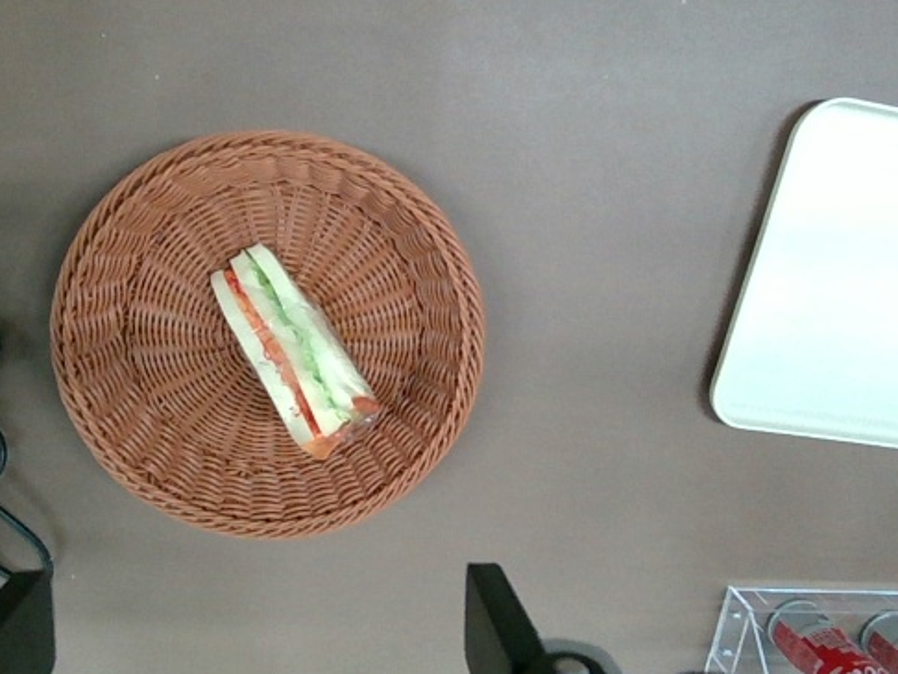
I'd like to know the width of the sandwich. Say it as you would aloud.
Five centimetres.
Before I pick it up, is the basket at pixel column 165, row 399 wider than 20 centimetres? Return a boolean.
True
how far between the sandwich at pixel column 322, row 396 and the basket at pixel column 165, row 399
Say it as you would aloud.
Sixteen centimetres.
